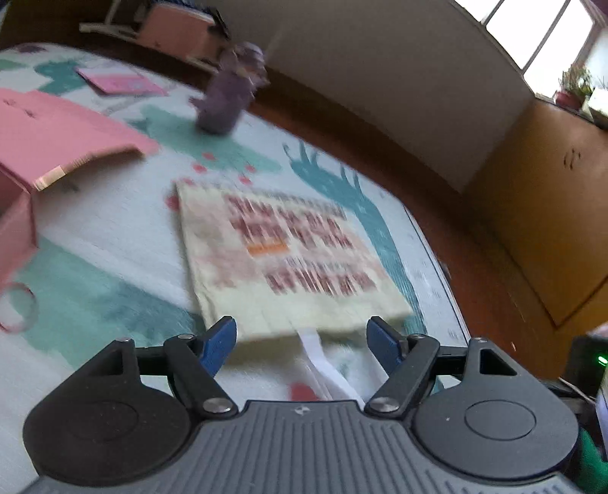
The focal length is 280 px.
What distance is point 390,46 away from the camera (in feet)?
3.465

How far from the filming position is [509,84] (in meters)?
1.061

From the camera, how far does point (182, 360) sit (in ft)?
0.268

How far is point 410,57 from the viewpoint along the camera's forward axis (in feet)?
3.552

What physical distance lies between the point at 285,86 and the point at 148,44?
28.83 inches

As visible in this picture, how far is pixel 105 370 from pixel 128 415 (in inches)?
1.33

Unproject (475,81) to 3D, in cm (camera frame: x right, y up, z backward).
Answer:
(90.4, 93.5, -109.8)

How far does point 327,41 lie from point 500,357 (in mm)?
1454

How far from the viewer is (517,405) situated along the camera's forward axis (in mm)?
49

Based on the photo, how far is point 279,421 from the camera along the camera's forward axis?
0.055 m

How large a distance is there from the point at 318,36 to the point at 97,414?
1.486m

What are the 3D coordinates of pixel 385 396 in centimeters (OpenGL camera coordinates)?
(2.0, -3.5, -6.5)

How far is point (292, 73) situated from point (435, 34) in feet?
2.522

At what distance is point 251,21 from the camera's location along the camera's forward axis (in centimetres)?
99.3

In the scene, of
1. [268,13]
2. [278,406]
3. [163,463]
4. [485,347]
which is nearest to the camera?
[163,463]

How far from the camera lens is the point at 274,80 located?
1.210m

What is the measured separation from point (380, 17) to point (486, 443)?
1532 mm

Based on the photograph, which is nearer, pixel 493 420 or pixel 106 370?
pixel 493 420

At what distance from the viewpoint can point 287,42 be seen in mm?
1080

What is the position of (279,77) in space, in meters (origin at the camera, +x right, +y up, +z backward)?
(-0.127, 0.884, -1.201)

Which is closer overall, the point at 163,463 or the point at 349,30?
the point at 163,463

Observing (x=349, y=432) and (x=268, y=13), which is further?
(x=268, y=13)

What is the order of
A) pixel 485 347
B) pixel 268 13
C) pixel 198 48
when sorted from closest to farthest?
pixel 485 347 < pixel 198 48 < pixel 268 13
